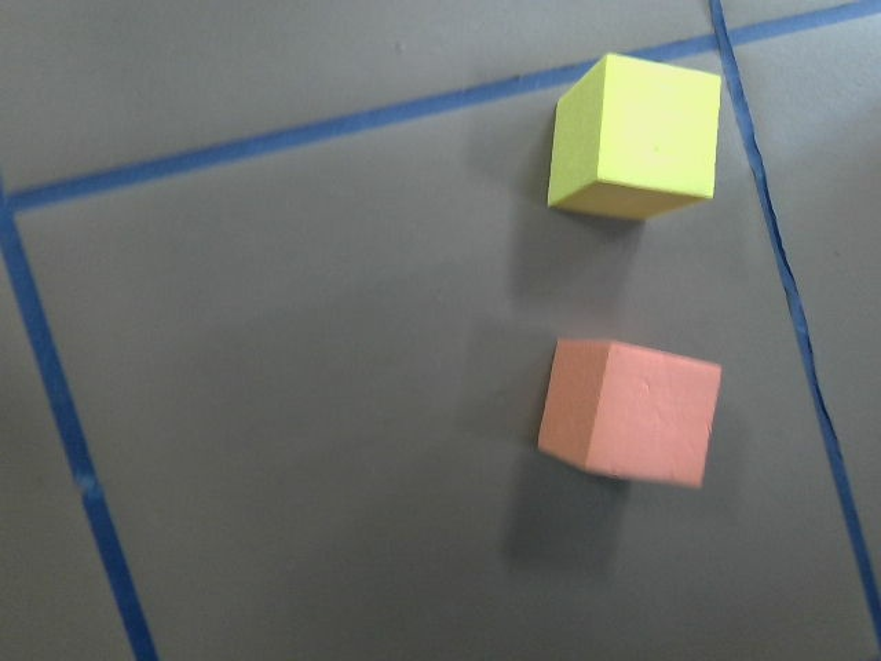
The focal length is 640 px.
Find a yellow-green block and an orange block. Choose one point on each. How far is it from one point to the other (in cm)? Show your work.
Yellow-green block: at (638, 123), depth ≈ 31.2 cm
Orange block: at (628, 409), depth ≈ 31.1 cm
Difference in the image plane ≈ 14.0 cm
Depth difference = 31.2 - 31.1 = 0.1 cm
Total distance = sqrt(difference in the image plane^2 + depth difference^2) = sqrt(14.0^2 + 0.1^2) = 14.0 cm
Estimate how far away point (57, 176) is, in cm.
30.9
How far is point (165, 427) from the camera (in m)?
0.32
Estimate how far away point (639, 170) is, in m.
0.31
